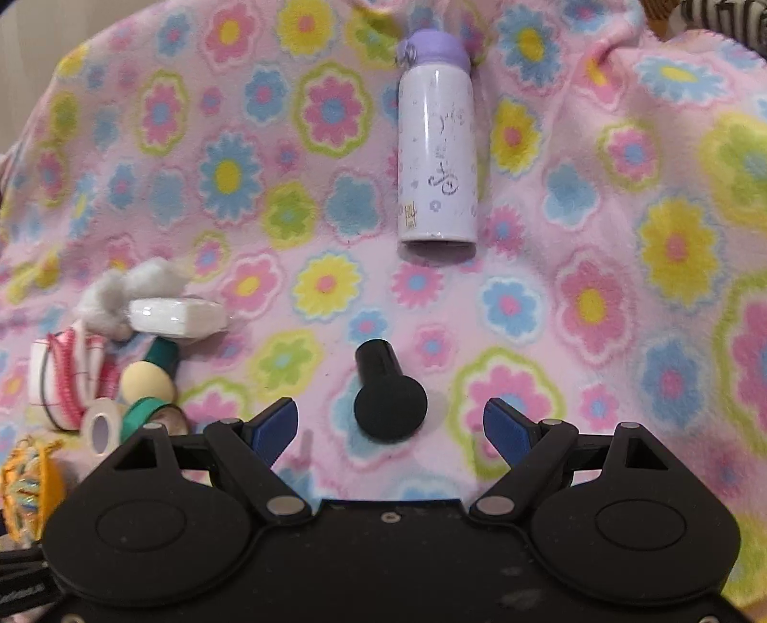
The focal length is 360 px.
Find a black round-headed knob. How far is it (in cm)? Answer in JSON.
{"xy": [389, 403], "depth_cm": 17.7}
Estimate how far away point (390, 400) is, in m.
0.18
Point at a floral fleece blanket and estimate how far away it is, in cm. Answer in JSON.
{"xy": [227, 139], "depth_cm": 26.0}
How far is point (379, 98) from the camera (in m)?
0.27
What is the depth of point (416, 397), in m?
0.18
